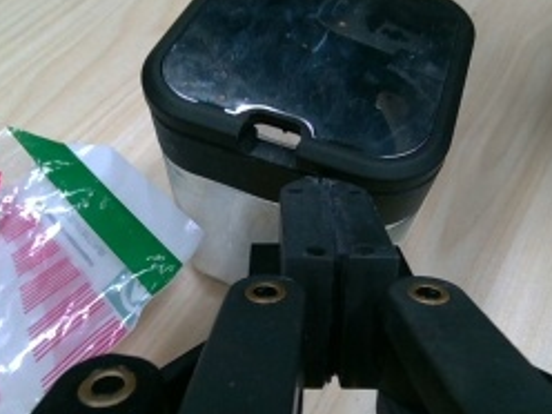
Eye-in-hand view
Input: camera to the glossy black lid at 312,54 distance pls
Output: 12.2 centimeters
Input: For this image, determine the depth of the surface at 424,312.
Output: 7.0 centimeters
Input: Has the surface at 470,105 got more than 10 centimeters of space between it and the camera? Answer yes or no.
Output: Yes
Input: Please tell me the depth of the surface at 190,119 as seen from the camera.
Output: 11.1 centimeters
Input: How far do you reckon the glossy black lid at 312,54 is from the surface at 36,265?
Output: 10.0 centimeters
Input: So how far away from us is the surface at 448,312 in this picture?
Output: 7.0 centimeters
